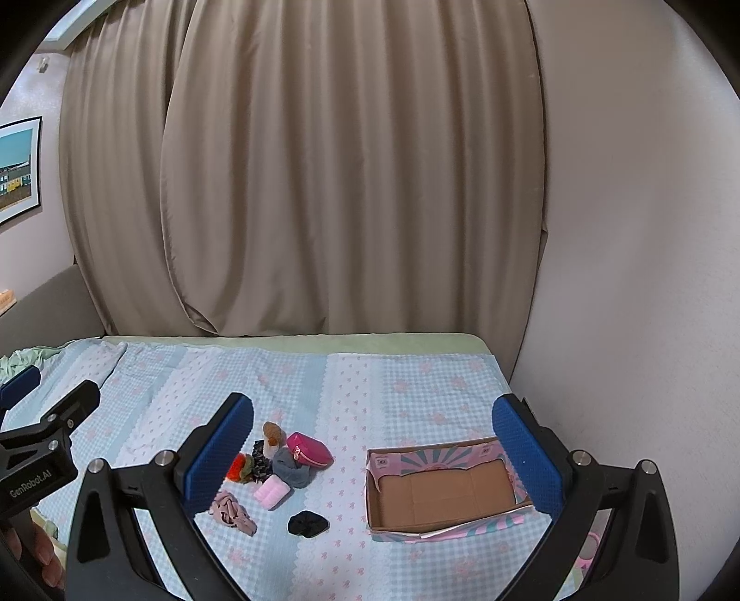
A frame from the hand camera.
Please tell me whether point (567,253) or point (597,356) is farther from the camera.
point (567,253)
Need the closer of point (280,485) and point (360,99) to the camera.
point (280,485)
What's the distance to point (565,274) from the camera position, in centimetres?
69.0 cm
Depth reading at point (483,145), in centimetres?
70.1 cm
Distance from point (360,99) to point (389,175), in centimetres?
28.6 cm
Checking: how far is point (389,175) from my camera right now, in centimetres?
81.4 cm
